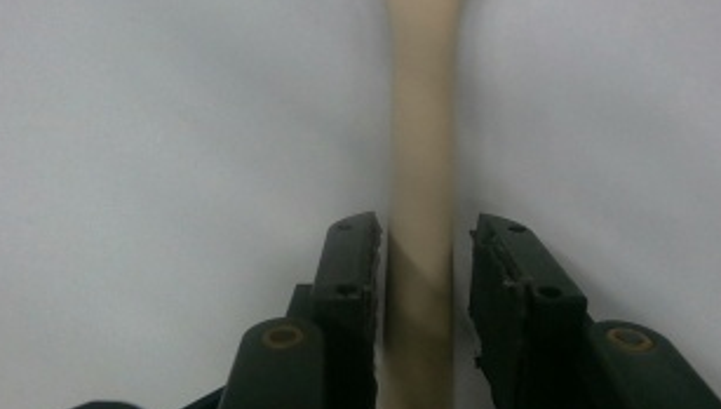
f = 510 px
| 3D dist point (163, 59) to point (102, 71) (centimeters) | 1.5 |
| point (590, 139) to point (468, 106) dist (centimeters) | 3.1 |
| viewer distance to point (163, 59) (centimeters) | 12.9 |
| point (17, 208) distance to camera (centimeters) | 12.0 |
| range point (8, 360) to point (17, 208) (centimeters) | 3.5 |
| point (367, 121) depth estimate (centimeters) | 12.6 |
